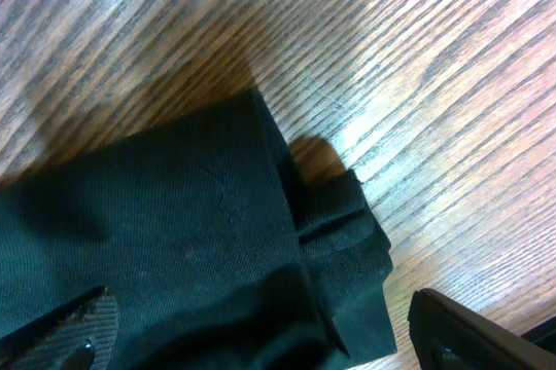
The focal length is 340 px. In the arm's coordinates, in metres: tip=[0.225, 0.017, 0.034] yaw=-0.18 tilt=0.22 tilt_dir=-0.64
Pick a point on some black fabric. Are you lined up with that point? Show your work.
Black fabric: at (179, 219)
Where the gripper would land: (247, 243)
Error right in the picture ≈ -0.022 m
Error up in the picture ≈ 0.011 m
Picture right, in the arm's axes = (cos(yaw), sin(yaw)) = (cos(-0.18), sin(-0.18)) = (0.984, -0.179)
Picture up, in the arm's axes = (-sin(yaw), cos(yaw)) = (0.179, 0.984)
Move = error right × picture right + error up × picture up = -0.022 × (0.984, -0.179) + 0.011 × (0.179, 0.984) = (-0.020, 0.015) m
Target = tip + move = (0.225, 0.017) + (-0.020, 0.015) = (0.205, 0.032) m
Length of the move = √((-0.020)² + 0.015²) = 0.025 m
Lined up (within 0.02 m)? 0.025 ≥ 0.02, so no
